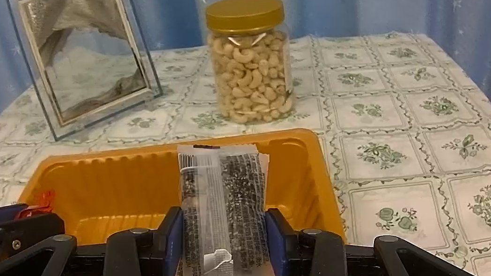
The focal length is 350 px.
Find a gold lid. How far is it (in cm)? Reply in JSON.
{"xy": [239, 14], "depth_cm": 36.6}
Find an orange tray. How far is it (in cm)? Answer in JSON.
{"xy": [101, 196], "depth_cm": 32.6}
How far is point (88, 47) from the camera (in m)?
0.45
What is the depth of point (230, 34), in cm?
38.1
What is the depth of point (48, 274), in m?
0.07
